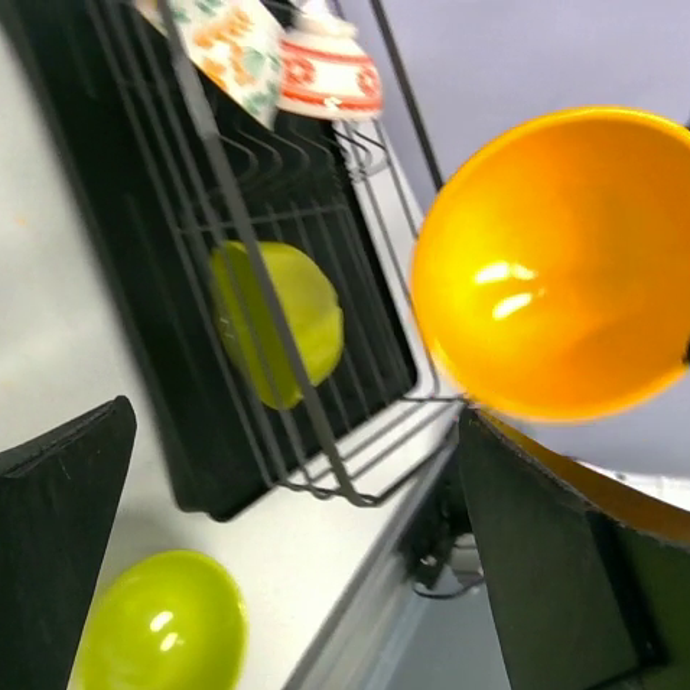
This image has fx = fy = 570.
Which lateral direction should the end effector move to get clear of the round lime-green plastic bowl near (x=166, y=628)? right
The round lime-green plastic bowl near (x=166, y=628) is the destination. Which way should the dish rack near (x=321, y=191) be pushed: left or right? left
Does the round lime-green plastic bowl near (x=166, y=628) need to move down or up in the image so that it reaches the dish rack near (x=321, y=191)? up
